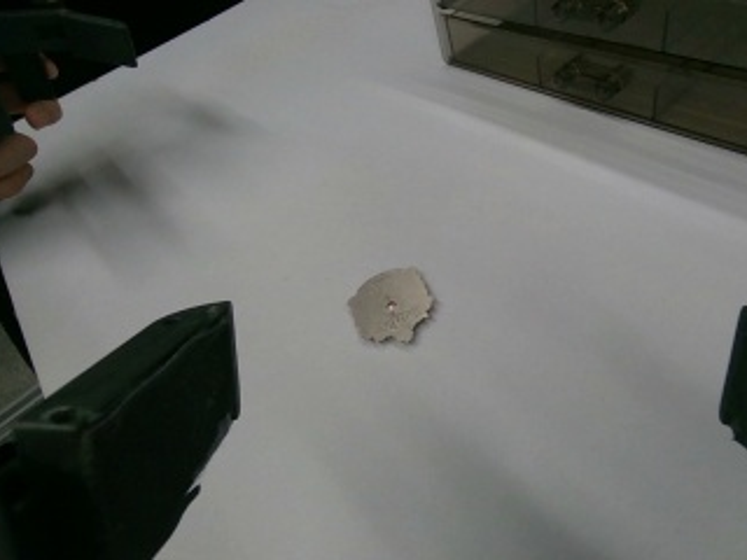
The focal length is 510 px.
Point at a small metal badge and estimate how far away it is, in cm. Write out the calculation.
Pixel: (391, 304)
Edges: (358, 325), (427, 291)
Apparent span = sqrt((427 - 358)**2 + (325 - 291)**2) = 77 px
Physical span ~ 3.3 cm
Depth = focal length * physical span / apparent span = 510 * 3.3 / 77 = 21.9 cm
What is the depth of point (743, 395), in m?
0.085
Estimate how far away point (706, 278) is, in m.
0.189
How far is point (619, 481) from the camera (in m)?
0.154
